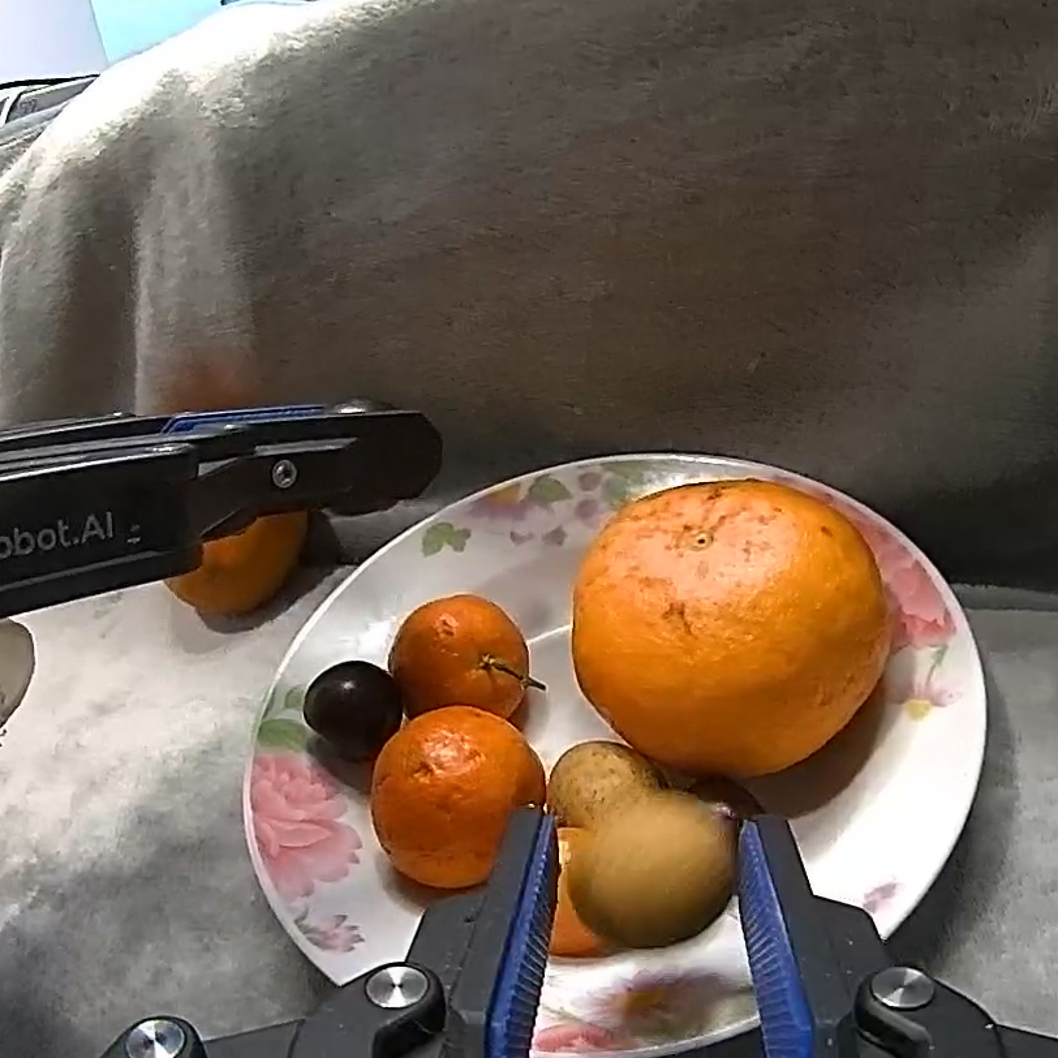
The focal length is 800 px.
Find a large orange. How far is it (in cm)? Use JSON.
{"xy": [731, 636], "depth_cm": 15.3}
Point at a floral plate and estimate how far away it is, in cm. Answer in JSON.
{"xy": [882, 800], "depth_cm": 16.1}
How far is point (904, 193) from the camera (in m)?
0.157
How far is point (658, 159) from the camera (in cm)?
16.7
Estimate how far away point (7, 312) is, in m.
0.234
